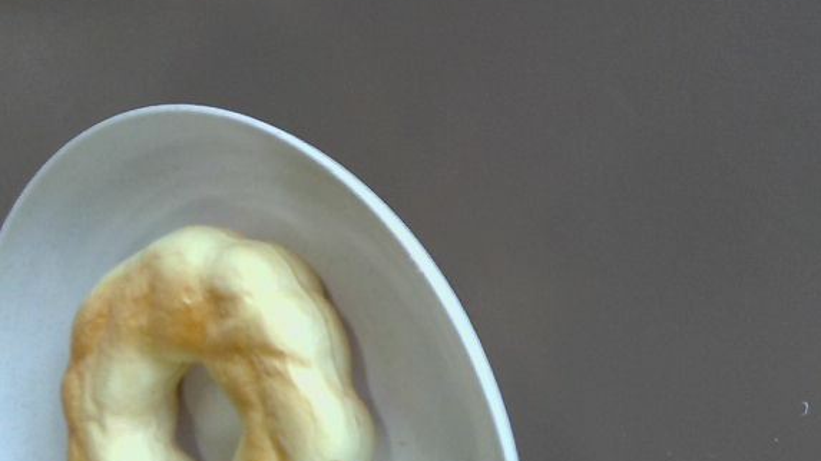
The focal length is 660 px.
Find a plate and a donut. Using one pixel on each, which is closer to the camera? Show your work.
Plate: pixel (158, 169), depth: about 21.0 cm
Donut: pixel (221, 301), depth: about 18.8 cm
Depths: 18.8 < 21.0
Closer: donut
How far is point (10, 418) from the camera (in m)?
0.224
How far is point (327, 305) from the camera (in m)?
0.203
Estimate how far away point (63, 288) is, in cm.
22.3
